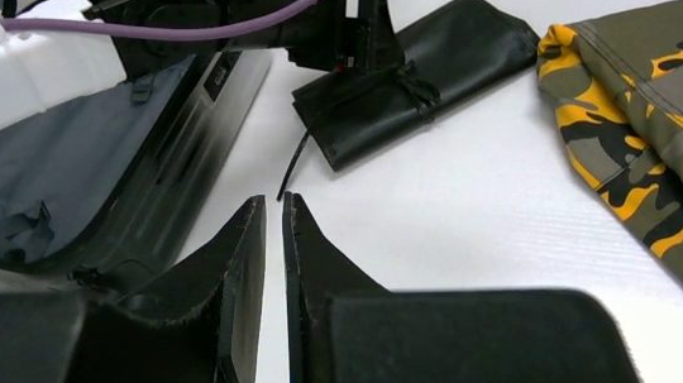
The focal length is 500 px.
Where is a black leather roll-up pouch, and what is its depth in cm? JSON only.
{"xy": [448, 67], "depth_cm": 48.1}
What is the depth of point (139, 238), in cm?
43.5
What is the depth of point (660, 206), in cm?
34.3
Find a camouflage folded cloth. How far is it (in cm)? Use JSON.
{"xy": [631, 114], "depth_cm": 37.4}
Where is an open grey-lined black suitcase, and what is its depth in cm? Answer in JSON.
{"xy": [51, 168], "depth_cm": 63.0}
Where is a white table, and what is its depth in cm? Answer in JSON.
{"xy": [479, 215], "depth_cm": 40.3}
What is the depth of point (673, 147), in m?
0.35
